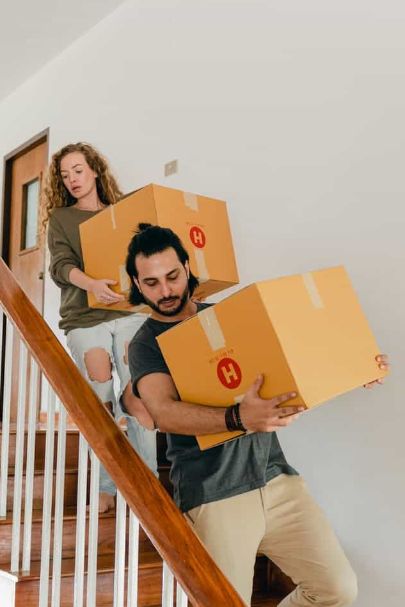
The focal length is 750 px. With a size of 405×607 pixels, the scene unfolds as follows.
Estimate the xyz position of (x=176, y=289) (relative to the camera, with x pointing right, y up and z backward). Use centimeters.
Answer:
(-7, 4, -199)

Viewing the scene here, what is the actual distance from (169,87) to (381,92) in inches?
56.7

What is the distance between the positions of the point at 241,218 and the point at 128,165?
1081 millimetres

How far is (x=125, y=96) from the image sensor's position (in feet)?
13.6

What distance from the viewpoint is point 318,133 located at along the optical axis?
289 centimetres

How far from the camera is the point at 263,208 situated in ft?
10.2

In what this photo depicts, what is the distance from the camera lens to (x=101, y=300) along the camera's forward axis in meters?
2.30

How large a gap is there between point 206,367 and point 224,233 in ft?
2.42

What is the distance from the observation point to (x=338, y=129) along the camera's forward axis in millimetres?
2802

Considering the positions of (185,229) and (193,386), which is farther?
(185,229)

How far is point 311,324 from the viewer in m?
1.71

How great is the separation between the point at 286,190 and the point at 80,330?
1013 mm

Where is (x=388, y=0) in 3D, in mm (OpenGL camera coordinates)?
(646, 1052, -2655)

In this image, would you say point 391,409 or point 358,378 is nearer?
point 358,378

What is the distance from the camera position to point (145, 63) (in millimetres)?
4000

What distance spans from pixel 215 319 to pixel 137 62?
274 cm

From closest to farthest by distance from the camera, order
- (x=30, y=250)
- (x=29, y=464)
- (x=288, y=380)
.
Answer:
(x=288, y=380), (x=29, y=464), (x=30, y=250)

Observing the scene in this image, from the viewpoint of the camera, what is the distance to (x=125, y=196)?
7.74ft

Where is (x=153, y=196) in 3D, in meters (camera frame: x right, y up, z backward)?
(-0.14, 0.30, -2.12)

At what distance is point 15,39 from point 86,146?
2.33 m

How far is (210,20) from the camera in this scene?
3.54 m

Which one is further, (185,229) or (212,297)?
(212,297)

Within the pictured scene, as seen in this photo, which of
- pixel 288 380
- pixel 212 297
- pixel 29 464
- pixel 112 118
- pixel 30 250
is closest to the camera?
pixel 288 380
